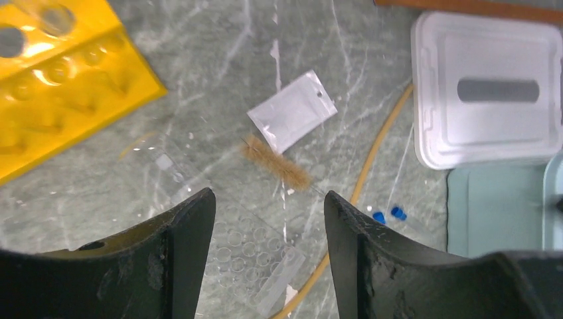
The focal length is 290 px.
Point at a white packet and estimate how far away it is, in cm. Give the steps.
Pixel: (299, 107)
Endpoints: (280, 91), (307, 132)
Apparent span = sqrt((307 - 280)**2 + (132 - 91)**2) = 49 px
Real span ~ 5.7 cm
Depth = focal length * real span / apparent span = 290 * 5.7 / 49 = 33.7 cm
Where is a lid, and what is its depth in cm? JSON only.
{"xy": [487, 59], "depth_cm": 41.0}
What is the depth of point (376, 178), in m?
0.376
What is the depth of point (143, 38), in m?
0.288
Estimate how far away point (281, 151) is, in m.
0.329
